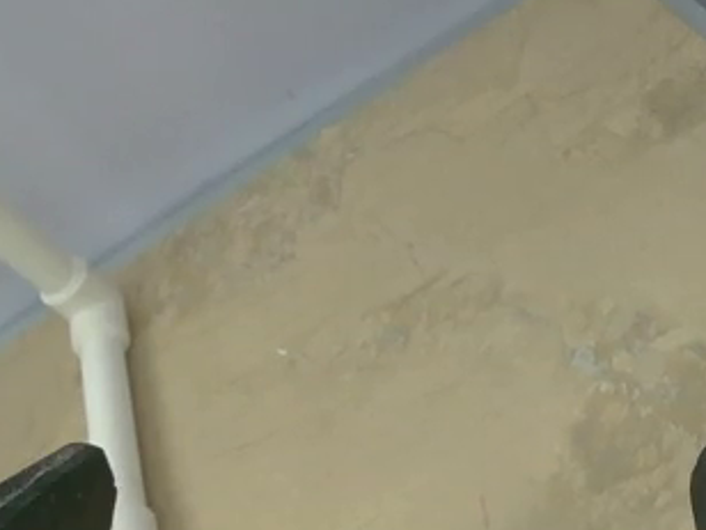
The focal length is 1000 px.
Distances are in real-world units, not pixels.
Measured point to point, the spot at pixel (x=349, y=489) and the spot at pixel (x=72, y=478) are 35.1 centimetres apart.
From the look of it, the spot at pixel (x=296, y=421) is 51.5 centimetres from the camera.
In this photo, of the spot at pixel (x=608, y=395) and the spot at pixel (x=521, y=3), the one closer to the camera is the spot at pixel (x=608, y=395).
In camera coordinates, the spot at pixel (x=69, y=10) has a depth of 59.0 centimetres.
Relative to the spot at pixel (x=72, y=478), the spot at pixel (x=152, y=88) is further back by 50.0 centimetres.
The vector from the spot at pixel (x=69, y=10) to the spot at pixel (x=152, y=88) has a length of 6.9 centimetres.
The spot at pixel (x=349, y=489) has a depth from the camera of 47.6 centimetres.
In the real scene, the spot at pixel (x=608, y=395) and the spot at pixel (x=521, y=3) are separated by 29.0 centimetres, point to point.
